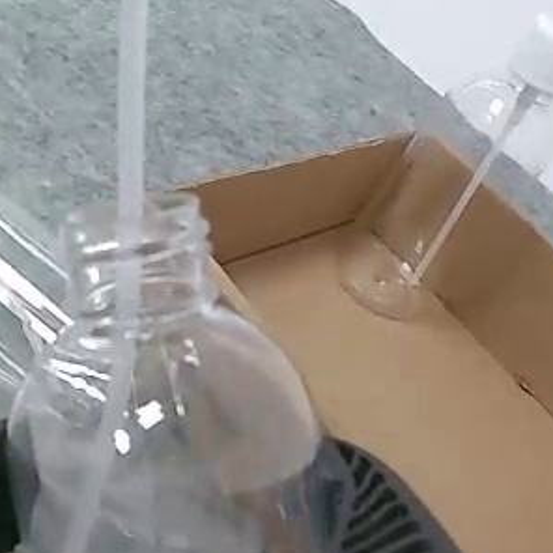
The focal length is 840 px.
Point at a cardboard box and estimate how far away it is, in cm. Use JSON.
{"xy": [544, 425], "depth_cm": 33.0}
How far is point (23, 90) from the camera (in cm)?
34.8
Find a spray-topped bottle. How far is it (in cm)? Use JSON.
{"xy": [516, 103], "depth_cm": 28.0}
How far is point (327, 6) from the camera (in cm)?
52.2
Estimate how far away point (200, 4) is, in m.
0.462
